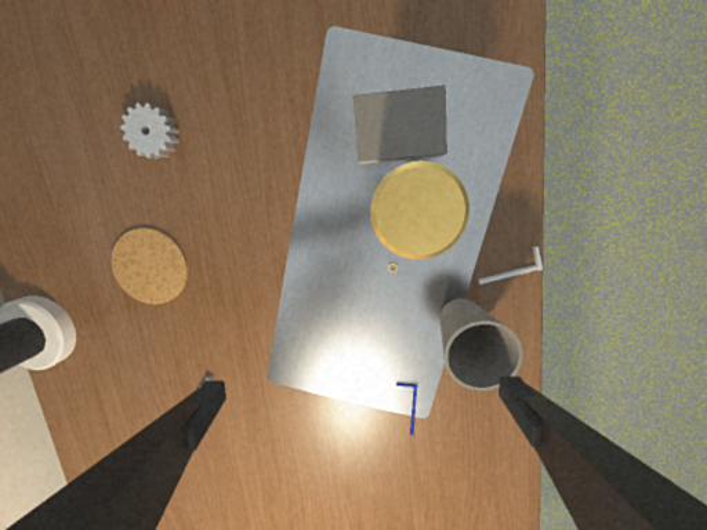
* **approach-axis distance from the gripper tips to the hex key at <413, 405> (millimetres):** 270
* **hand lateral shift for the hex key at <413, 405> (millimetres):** right by 66
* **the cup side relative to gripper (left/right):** right
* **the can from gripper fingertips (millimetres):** 179
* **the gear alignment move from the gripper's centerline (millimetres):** left by 212 and up by 108
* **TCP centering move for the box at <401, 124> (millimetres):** right by 38 and up by 109
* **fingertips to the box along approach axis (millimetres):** 243
